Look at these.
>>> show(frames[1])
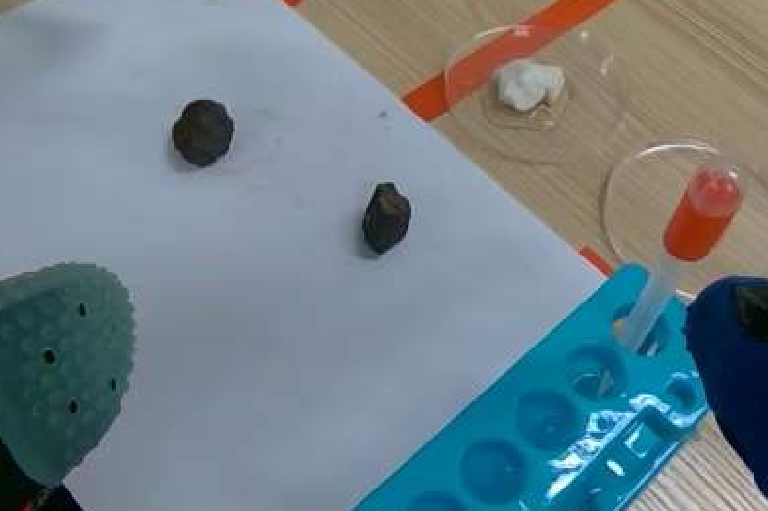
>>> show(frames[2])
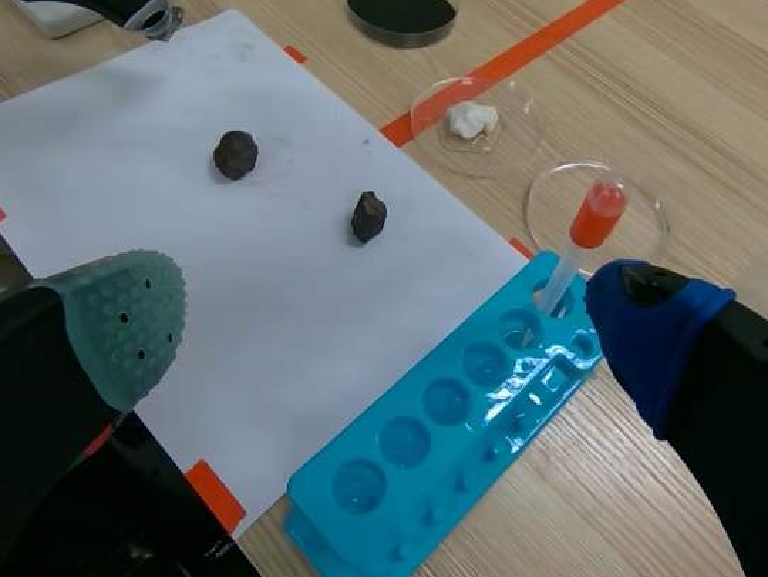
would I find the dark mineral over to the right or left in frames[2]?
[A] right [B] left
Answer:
B
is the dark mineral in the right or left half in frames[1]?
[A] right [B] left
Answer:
B
